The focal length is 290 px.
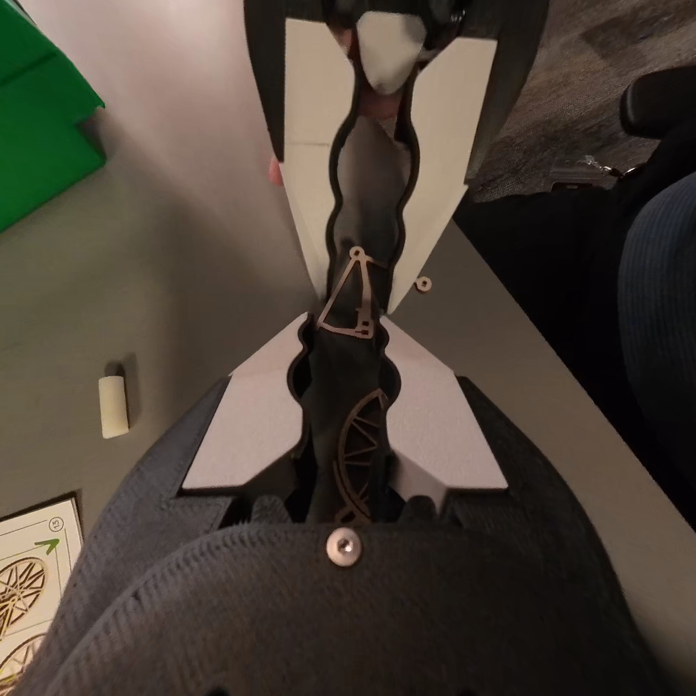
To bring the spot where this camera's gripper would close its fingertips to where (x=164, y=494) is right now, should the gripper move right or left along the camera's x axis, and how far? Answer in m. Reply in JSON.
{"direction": "left", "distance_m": 0.039}

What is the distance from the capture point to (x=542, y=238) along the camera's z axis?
287 mm

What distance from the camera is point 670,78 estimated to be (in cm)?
30.3

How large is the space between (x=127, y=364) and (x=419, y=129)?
0.554 feet

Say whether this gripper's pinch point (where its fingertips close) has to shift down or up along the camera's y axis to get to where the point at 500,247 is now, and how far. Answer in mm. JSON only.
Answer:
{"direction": "up", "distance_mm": 86}

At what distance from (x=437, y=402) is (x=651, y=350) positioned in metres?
0.230

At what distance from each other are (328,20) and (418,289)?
0.111m

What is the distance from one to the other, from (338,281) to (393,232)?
44 mm

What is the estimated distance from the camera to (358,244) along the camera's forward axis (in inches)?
6.51

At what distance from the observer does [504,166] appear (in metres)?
0.997

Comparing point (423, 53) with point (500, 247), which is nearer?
point (423, 53)

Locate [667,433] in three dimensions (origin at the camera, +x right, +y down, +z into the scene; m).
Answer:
(0.226, 0.060, 0.206)

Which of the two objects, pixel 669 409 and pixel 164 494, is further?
pixel 669 409

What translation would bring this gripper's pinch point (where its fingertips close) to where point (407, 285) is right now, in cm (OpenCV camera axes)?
(2.8, -1.5, -1.2)

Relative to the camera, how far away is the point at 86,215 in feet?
0.543

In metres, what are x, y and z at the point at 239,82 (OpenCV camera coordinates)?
(-0.069, -0.170, 0.187)

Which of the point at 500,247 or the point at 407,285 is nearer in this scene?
the point at 407,285

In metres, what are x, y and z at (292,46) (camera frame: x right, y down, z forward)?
(-0.019, -0.102, 0.098)

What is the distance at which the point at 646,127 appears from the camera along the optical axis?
1.003 feet

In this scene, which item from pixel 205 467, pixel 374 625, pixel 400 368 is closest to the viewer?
pixel 374 625

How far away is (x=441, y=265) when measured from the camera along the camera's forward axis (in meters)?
0.164

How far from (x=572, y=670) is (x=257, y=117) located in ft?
0.820

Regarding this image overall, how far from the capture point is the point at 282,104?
0.106 metres

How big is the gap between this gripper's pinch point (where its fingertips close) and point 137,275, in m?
0.117

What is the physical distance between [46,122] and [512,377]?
0.259m

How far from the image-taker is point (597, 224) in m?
0.282

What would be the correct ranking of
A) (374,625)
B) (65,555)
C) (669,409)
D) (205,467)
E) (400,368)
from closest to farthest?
1. (374,625)
2. (205,467)
3. (400,368)
4. (65,555)
5. (669,409)
